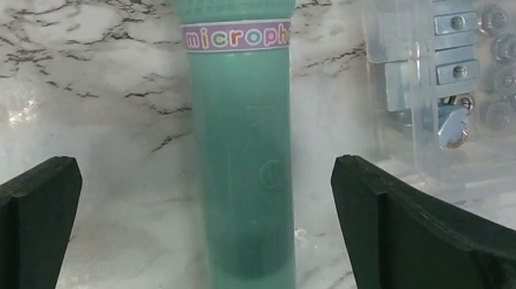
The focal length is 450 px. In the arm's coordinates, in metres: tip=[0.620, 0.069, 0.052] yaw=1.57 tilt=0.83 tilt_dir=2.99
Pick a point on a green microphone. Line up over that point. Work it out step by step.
Green microphone: at (232, 116)
Going straight down, the gripper lands at: (203, 164)
Gap right in the picture ≈ 0.009 m
Gap up in the picture ≈ 0.017 m
Picture right, in the arm's axes = (cos(yaw), sin(yaw)) = (cos(1.57), sin(1.57)) = (0.001, 1.000)
Picture up, in the arm's axes = (-sin(yaw), cos(yaw)) = (-1.000, 0.001)
Move = gap right × picture right + gap up × picture up = 0.009 × (0.001, 1.000) + 0.017 × (-1.000, 0.001) = (-0.017, 0.009) m
Target = tip + move = (0.620, 0.069) + (-0.017, 0.009) = (0.603, 0.078) m
Length of the move = √((-0.017)² + 0.009²) = 0.019 m
Already lined up (within 0.02 m)? 0.019 < 0.02, so yes
